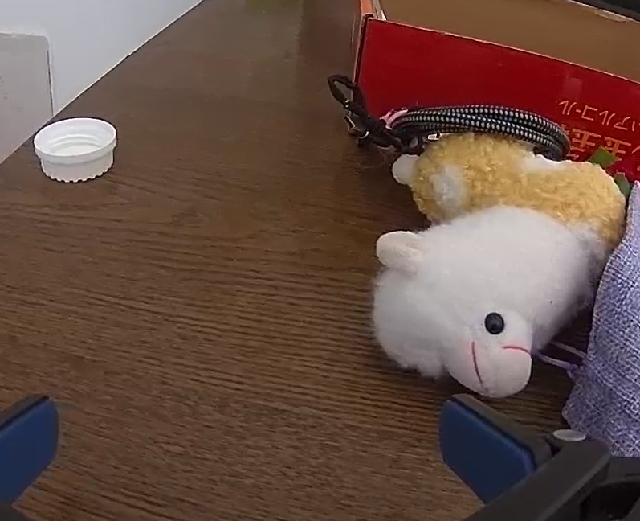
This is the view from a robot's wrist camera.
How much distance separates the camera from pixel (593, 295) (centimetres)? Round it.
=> about 20 centimetres
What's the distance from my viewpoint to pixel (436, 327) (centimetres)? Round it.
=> about 19 centimetres
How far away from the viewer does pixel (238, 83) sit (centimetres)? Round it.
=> about 39 centimetres
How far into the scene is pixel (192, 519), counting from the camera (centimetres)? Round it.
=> about 15 centimetres
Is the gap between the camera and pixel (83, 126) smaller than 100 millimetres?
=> no
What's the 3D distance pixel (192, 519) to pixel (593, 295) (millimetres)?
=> about 154 millimetres
